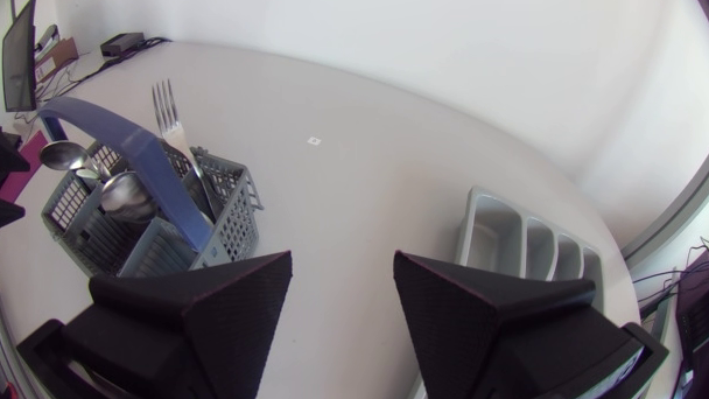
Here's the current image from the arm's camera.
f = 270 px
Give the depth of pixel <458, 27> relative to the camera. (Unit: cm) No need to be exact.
about 43 cm
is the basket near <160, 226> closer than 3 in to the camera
no
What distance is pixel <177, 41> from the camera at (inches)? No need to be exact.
about 25 in
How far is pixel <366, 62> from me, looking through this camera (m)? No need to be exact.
about 0.56 m
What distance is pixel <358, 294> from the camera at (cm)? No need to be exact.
about 28 cm
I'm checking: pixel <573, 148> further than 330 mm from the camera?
yes
